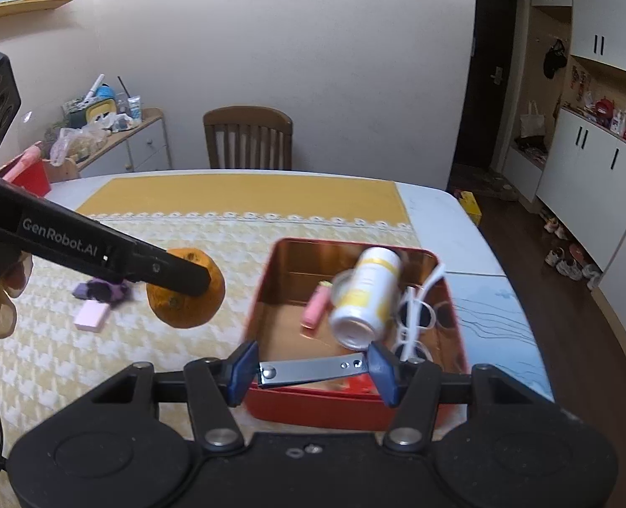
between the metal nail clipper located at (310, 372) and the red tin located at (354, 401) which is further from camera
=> It would be the red tin.
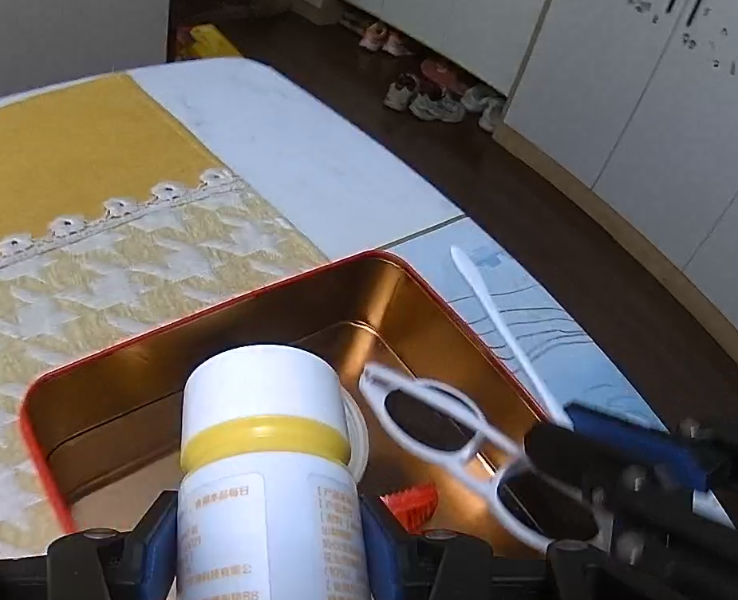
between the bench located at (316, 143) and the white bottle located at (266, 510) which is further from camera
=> It would be the bench.
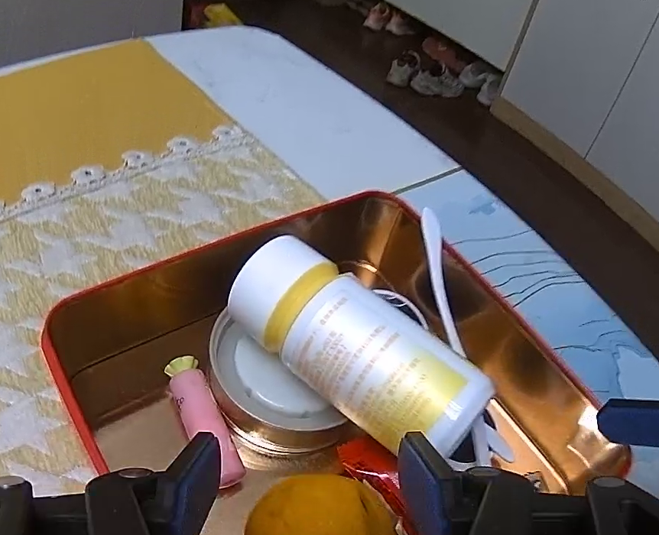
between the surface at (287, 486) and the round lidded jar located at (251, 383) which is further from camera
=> It would be the round lidded jar located at (251, 383).
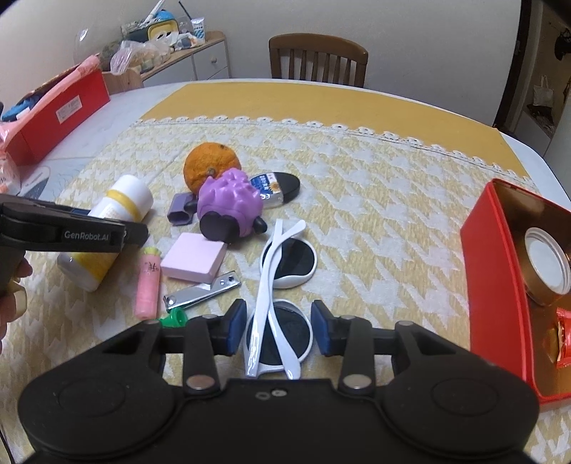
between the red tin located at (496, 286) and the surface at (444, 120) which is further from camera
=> It would be the surface at (444, 120).
